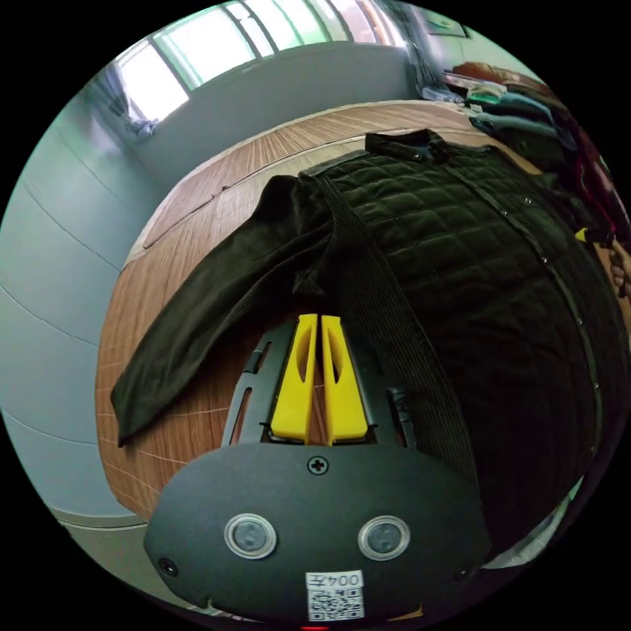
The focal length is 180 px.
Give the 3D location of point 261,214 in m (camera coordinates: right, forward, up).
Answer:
(-0.089, 0.255, 0.169)

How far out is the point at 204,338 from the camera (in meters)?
0.205

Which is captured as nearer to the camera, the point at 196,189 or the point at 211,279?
the point at 211,279

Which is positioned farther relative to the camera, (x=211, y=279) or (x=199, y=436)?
(x=211, y=279)

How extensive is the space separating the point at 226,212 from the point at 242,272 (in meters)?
0.223

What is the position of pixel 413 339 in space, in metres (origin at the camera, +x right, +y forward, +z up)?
(0.074, 0.133, -0.013)

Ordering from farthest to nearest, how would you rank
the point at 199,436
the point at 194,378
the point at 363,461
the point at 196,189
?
the point at 196,189
the point at 194,378
the point at 199,436
the point at 363,461

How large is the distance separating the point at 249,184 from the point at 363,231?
352 mm

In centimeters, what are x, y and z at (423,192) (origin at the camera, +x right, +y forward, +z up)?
(14.3, 19.0, 17.5)

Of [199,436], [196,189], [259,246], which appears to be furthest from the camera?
[196,189]

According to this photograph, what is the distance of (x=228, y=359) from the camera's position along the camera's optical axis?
192 mm

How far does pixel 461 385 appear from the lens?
109 mm

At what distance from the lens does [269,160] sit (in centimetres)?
39.2

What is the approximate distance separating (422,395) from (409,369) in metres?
0.022

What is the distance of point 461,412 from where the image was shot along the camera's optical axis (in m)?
0.102

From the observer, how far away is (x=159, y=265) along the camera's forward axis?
1.162ft

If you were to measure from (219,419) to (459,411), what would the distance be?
0.225m

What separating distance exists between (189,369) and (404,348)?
236 millimetres

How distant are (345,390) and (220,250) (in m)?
0.286

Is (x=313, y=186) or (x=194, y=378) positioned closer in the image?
(x=194, y=378)

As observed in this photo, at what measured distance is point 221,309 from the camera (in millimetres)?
208

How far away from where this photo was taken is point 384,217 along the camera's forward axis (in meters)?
0.187

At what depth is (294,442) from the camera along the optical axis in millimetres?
60
